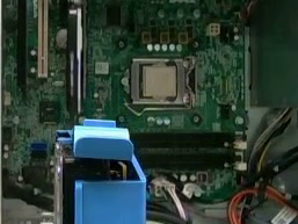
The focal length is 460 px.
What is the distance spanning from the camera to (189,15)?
18.66 inches

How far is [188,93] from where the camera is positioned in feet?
1.54

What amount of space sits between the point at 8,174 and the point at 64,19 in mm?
164

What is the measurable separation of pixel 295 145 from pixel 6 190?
29.5 cm

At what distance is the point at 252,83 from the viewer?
19.33 inches

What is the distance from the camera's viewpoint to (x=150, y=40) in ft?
1.51

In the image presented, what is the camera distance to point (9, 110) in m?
0.44

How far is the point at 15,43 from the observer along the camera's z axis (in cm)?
44.3

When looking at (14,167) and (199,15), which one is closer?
(14,167)

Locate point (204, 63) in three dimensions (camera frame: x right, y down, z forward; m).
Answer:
(0.054, -0.049, 0.476)

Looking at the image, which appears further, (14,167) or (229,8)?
(229,8)

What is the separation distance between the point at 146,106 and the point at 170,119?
0.087 ft

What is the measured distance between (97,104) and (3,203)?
0.14 metres

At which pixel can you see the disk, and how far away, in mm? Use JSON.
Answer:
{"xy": [110, 213], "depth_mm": 129}

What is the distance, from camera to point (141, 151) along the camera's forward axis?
46.0cm

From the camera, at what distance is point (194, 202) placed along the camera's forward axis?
0.47 meters

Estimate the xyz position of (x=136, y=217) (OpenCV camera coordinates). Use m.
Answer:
(-0.004, 0.030, 0.131)
